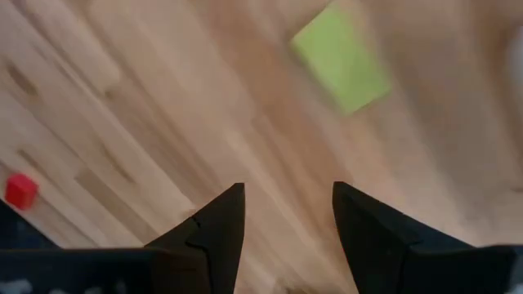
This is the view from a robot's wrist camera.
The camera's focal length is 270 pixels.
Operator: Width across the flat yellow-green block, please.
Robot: 3.5cm
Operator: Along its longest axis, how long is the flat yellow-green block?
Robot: Approximately 6.5cm.
